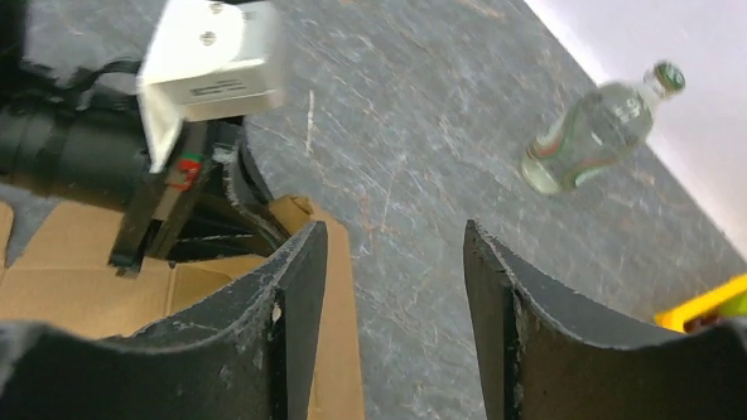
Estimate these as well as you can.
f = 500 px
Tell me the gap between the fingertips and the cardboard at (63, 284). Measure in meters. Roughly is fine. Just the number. 0.26
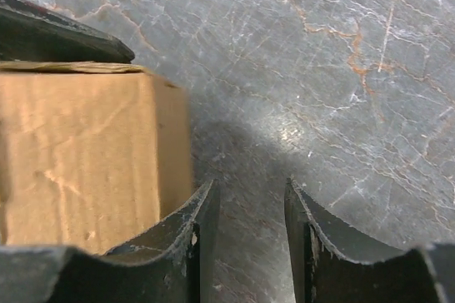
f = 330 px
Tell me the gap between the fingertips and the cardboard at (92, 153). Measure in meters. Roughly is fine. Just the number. 0.07
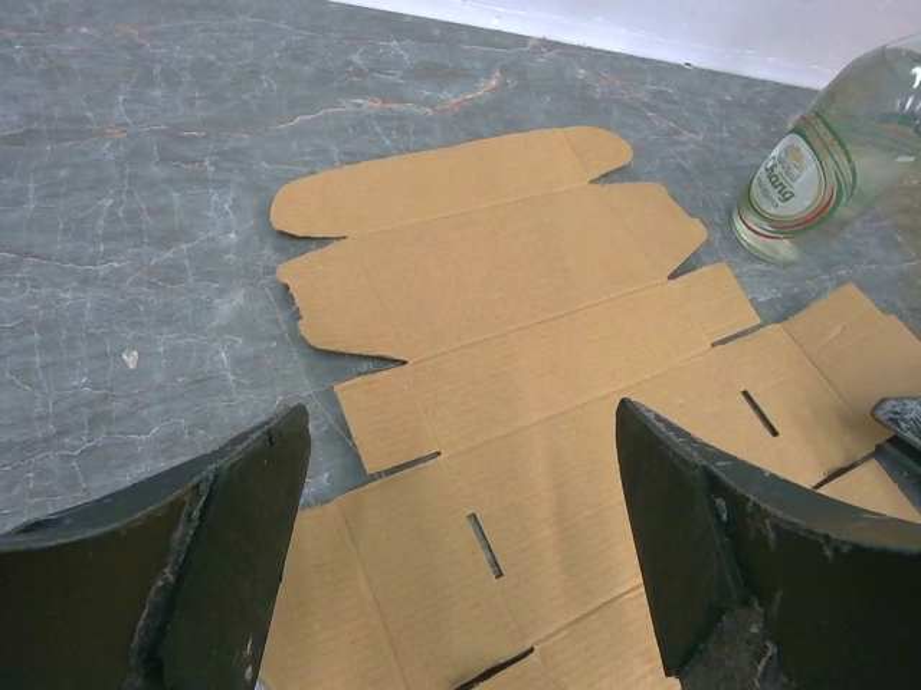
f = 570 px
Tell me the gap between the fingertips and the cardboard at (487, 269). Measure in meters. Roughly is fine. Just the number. 0.19
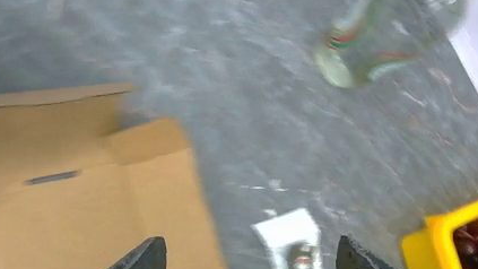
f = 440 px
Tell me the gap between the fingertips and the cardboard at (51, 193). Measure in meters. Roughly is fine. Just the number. 0.18
